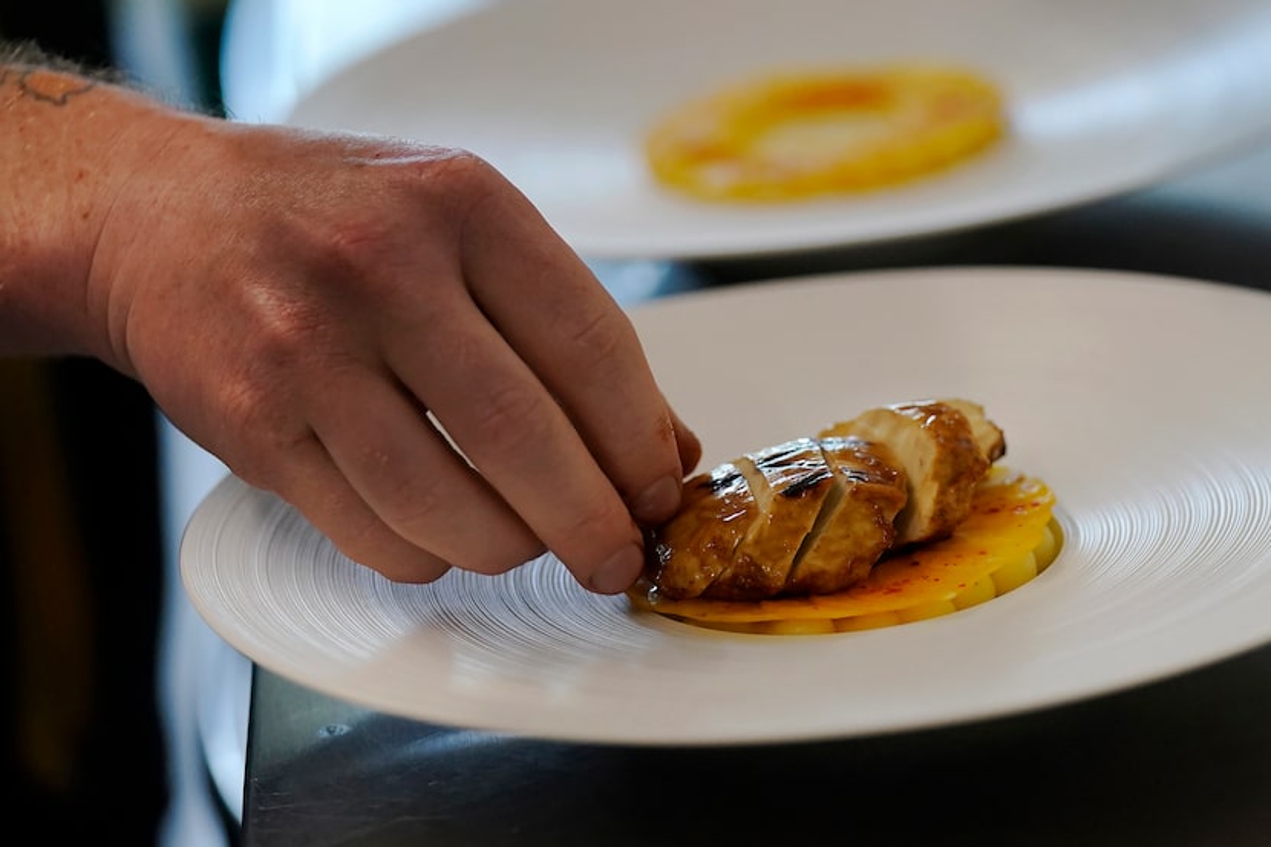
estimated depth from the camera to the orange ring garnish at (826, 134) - 84 cm
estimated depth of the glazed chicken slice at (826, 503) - 49 cm
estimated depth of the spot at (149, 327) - 49 cm
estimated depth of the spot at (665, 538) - 49 cm
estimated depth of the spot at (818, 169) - 78 cm
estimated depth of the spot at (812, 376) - 59 cm
